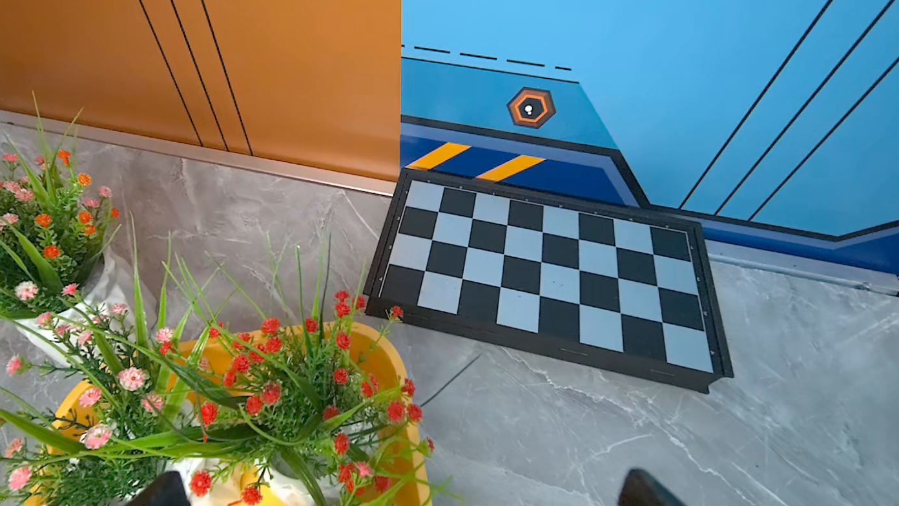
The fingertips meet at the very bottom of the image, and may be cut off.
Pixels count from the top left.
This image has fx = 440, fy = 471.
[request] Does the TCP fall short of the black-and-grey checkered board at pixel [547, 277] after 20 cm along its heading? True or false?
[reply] true
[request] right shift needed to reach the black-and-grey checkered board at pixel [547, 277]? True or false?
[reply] true
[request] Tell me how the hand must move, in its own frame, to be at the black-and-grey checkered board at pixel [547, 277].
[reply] right 13.4 cm, down 11.9 cm and forward 29.3 cm
